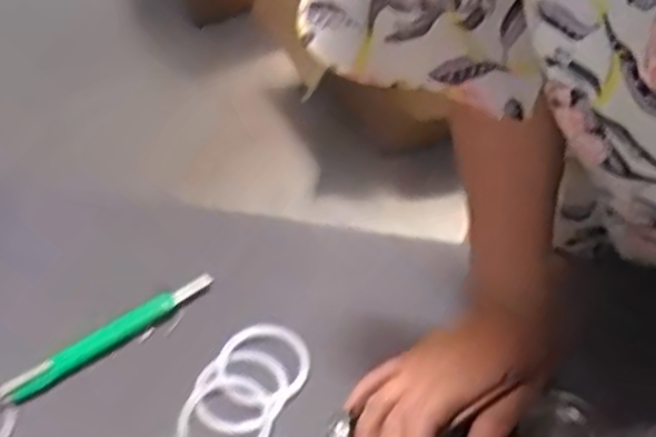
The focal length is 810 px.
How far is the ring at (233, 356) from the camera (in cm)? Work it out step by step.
Edges: (212, 364), (310, 364)
Real size: about 6.2 cm
Size in the image = 310 - 212 = 98 px
Depth = focal length * real size / size in the image = 810 * 6.2 / 98 = 51.2 cm
